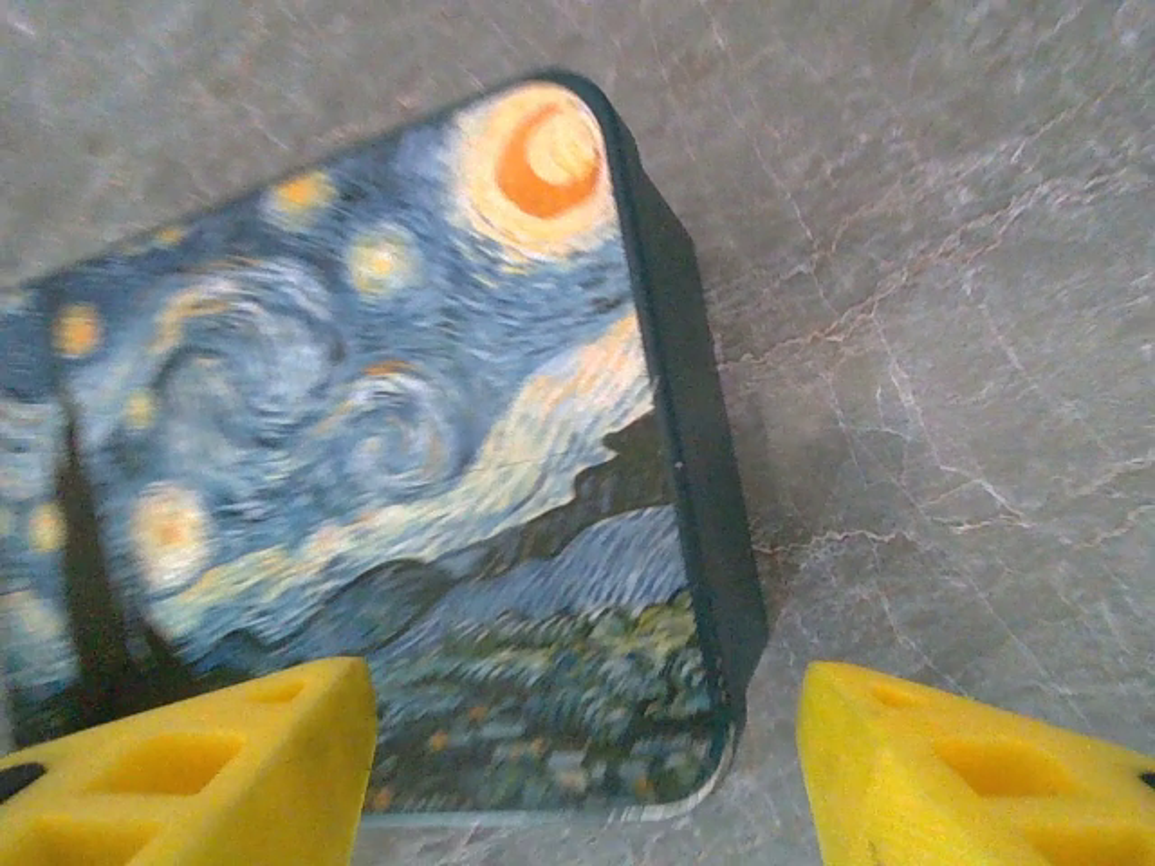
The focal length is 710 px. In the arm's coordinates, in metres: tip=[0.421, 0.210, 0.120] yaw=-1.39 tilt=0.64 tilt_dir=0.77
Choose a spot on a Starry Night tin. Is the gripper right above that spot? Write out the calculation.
Starry Night tin: at (387, 410)
Spot straight below the gripper: (640, 652)
Gap right in the picture ≈ -0.049 m
Gap up in the picture ≈ 0.040 m
Picture right, in the arm's axes = (cos(yaw), sin(yaw)) = (cos(-1.39), sin(-1.39)) = (0.180, -0.984)
Picture up, in the arm's axes = (-sin(yaw), cos(yaw)) = (0.984, 0.180)
Move = gap right × picture right + gap up × picture up = -0.049 × (0.180, -0.984) + 0.040 × (0.984, 0.180) = (0.031, 0.055) m
Target = tip + move = (0.421, 0.210) + (0.031, 0.055) = (0.452, 0.265) m
Distance to move = √(0.031² + 0.055²) = 0.063 m
Lined up (within 0.02 m)? 0.063 ≥ 0.02, so no
